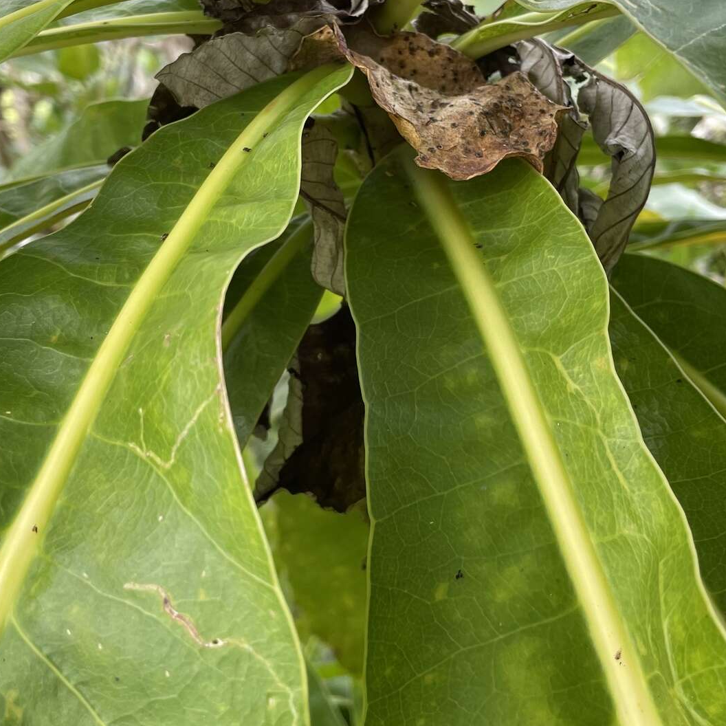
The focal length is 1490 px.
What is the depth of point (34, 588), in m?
0.361
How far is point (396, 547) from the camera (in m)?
0.383
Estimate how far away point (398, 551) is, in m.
0.383
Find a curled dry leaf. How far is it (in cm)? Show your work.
Position in the image: (449, 102)
Endpoints: (314, 34), (548, 150)
Apparent size = sqrt((548 - 314)^2 + (150 - 34)^2) = 261 px
Real size: about 7.5 cm
Depth = focal length * real size / apparent size = 1490 * 7.5 / 261 = 42.8 cm
